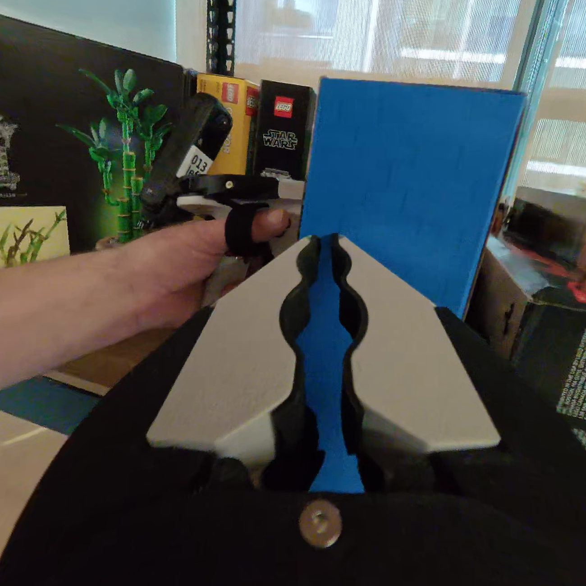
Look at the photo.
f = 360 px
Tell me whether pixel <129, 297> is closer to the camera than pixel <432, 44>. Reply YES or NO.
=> YES.
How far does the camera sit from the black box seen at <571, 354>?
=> 167mm.
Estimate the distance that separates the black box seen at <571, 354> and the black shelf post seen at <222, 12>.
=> 889mm.
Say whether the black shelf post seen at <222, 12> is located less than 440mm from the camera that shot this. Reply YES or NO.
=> NO.
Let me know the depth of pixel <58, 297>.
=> 258mm.
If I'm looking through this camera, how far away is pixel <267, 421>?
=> 70mm.
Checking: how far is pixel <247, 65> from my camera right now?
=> 783mm.
